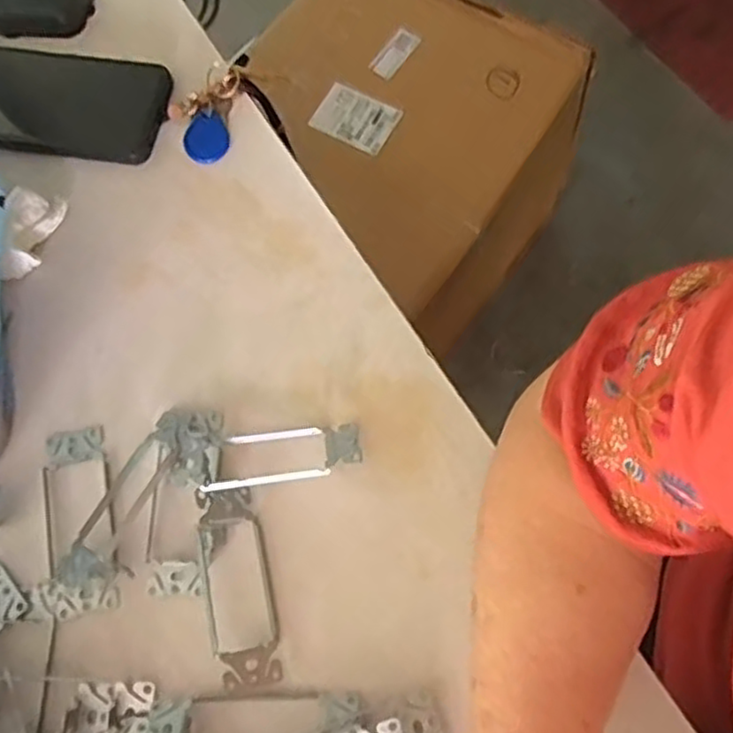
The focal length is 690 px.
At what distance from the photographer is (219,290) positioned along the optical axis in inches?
17.51

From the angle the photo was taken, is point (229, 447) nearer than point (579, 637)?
No

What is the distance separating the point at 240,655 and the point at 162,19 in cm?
44.3

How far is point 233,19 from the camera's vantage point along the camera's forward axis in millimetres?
1523

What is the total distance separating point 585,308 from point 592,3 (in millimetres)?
663

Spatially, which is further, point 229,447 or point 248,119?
point 248,119

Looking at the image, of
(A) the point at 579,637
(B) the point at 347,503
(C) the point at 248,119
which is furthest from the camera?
(C) the point at 248,119

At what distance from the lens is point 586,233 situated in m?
1.21

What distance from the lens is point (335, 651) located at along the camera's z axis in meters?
0.37

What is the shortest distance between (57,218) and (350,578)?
30.0 cm

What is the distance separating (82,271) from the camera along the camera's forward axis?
45.7cm

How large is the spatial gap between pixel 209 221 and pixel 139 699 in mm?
288

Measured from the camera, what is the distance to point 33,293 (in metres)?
0.46

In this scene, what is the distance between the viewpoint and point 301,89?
94.0 centimetres

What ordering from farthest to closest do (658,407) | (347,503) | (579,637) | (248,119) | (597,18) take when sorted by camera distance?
(597,18) > (248,119) > (347,503) > (579,637) > (658,407)

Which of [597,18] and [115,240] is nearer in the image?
[115,240]

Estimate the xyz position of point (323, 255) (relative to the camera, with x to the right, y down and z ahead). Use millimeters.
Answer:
(-27, -71, 450)

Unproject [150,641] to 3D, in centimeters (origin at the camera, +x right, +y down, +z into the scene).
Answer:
(-11.6, 14.9, 37.5)

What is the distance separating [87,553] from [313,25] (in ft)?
2.67

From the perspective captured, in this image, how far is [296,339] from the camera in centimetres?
43.2

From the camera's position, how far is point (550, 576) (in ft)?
0.95

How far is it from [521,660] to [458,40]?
0.87 m

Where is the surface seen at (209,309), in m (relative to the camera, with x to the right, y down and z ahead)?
(-0.098, -0.035, 0.441)
